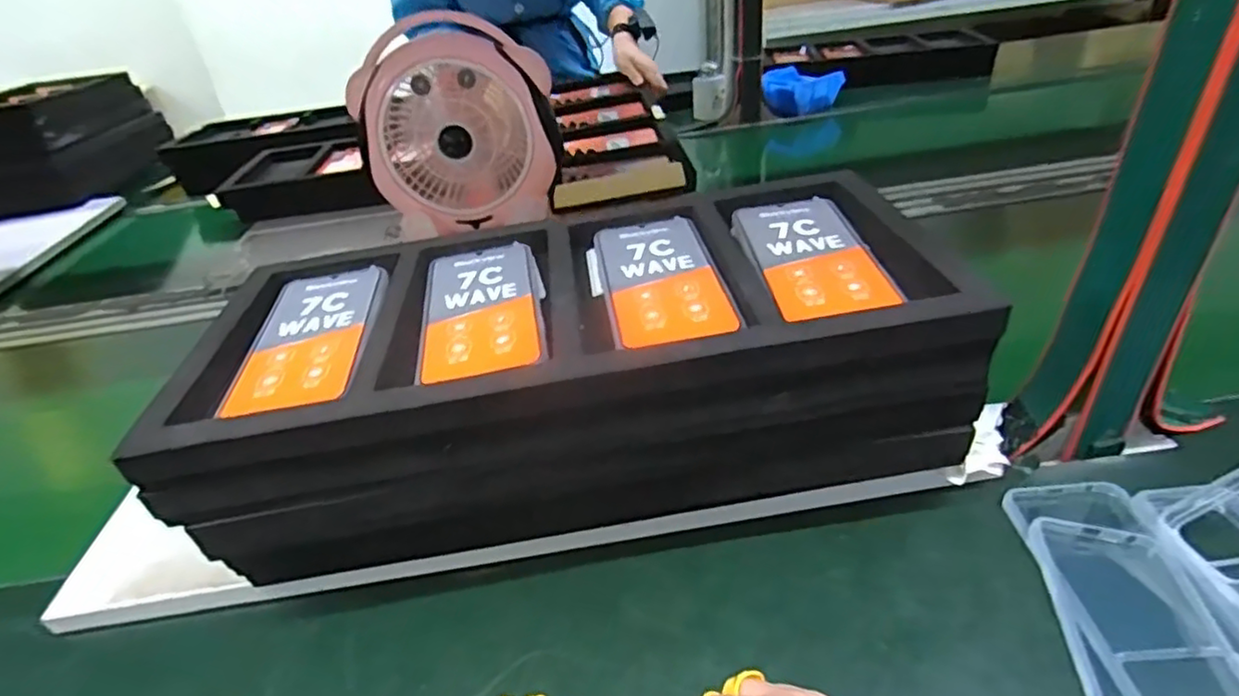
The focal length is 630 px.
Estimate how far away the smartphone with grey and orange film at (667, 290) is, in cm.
43.4
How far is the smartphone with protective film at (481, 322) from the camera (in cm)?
42.8
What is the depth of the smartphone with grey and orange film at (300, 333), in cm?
41.9
